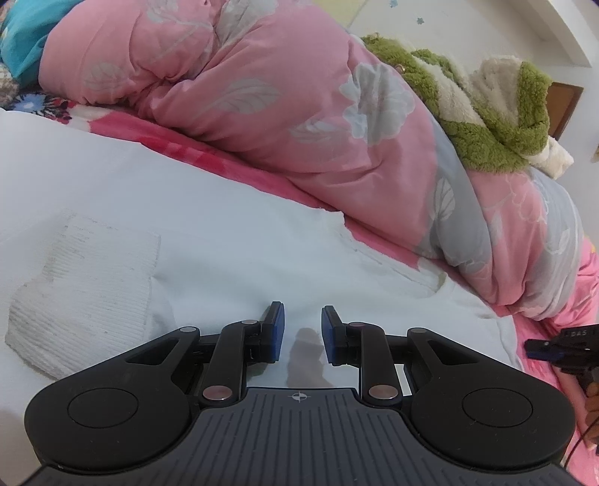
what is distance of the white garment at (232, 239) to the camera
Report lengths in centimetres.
18.8 cm
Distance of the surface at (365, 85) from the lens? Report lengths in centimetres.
26.4 cm
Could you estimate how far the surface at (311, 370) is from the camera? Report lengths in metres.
0.138 m
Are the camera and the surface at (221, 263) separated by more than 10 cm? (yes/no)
Yes
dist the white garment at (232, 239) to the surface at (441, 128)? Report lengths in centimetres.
27.6 cm
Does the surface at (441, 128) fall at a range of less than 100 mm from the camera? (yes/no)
No
